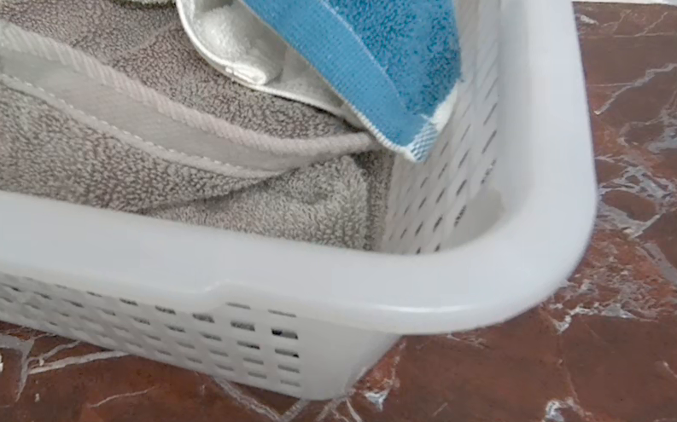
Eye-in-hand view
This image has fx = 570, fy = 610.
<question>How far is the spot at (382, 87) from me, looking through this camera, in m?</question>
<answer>0.171</answer>
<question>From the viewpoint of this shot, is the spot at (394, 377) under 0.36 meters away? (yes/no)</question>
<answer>yes</answer>
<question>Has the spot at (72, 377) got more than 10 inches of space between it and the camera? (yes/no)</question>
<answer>no</answer>
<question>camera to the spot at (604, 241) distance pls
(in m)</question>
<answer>0.260</answer>
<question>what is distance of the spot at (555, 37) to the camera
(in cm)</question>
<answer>15.6</answer>
